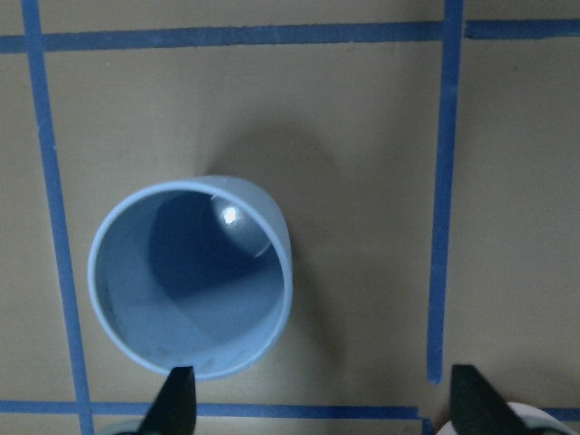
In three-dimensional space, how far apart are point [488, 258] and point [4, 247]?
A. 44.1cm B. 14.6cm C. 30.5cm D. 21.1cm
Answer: C. 30.5cm
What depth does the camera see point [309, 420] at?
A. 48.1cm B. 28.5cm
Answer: B. 28.5cm
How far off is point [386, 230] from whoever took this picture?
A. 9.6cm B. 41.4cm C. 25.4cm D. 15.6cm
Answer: C. 25.4cm
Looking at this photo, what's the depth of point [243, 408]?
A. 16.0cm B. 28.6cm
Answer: B. 28.6cm
